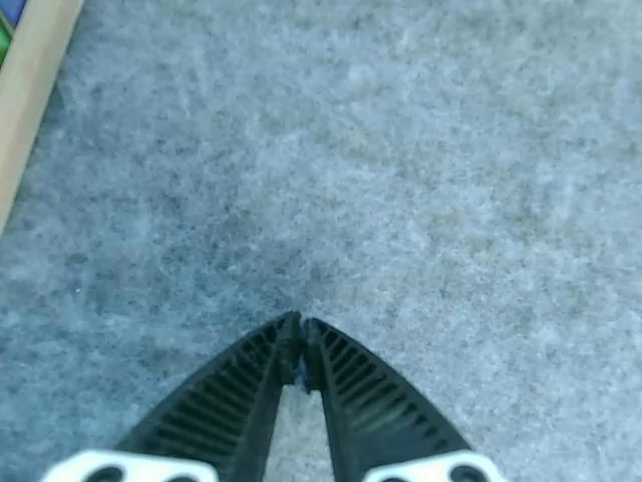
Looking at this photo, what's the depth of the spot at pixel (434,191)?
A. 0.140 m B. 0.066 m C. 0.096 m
A. 0.140 m
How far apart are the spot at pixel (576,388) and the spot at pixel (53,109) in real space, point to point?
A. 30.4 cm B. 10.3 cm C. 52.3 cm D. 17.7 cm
D. 17.7 cm
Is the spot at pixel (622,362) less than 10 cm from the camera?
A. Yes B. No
B. No
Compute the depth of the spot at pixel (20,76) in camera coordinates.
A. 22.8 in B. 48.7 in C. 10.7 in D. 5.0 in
D. 5.0 in
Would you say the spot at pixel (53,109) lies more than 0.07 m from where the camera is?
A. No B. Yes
B. Yes
